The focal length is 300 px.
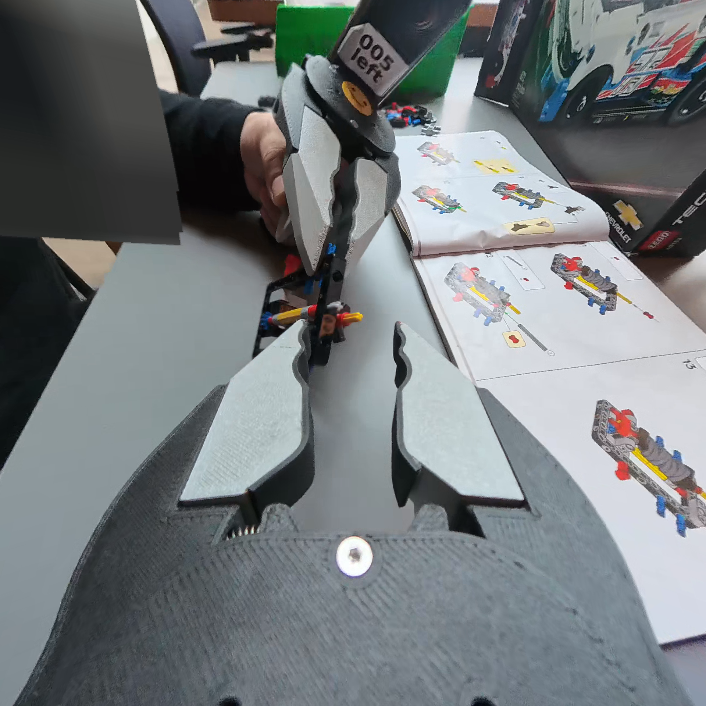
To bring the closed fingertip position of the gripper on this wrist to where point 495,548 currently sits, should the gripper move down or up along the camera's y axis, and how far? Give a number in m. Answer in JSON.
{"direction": "down", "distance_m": 0.048}

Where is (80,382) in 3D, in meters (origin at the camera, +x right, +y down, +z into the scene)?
(-0.185, 0.020, 0.201)

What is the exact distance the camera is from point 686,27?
0.231 m

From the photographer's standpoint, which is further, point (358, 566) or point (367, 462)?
point (367, 462)

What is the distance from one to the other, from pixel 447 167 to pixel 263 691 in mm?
444

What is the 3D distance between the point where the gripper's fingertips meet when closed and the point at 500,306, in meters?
0.145

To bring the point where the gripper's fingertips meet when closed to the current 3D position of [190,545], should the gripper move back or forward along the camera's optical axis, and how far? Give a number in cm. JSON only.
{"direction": "back", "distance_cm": 9.8}

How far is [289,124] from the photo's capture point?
15.8 cm

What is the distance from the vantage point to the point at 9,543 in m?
0.150

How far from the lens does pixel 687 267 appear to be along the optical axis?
268 millimetres

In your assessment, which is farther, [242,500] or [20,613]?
[20,613]

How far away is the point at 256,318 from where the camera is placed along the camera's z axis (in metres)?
0.233

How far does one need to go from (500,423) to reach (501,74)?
633 mm

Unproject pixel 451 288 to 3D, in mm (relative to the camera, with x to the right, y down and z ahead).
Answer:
(82, -53, 247)

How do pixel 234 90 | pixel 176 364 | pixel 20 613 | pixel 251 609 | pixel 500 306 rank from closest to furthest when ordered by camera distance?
pixel 251 609, pixel 20 613, pixel 176 364, pixel 500 306, pixel 234 90

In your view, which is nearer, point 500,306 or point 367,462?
point 367,462

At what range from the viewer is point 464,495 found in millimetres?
63

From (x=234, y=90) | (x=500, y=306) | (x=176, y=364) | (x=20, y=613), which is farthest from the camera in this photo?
(x=234, y=90)

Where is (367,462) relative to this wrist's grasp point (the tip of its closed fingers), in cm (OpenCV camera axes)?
(0.9, 7.7, 2.0)

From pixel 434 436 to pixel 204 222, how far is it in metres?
0.326

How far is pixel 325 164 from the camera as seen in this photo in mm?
165

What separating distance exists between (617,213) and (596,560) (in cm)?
35.9

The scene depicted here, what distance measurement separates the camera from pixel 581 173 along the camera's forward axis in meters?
0.331

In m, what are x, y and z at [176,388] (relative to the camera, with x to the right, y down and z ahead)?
(-0.118, 0.024, 0.199)

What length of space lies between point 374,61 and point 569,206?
0.226m

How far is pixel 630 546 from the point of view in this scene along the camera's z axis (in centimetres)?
14.6

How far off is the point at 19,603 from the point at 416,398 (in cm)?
20.7
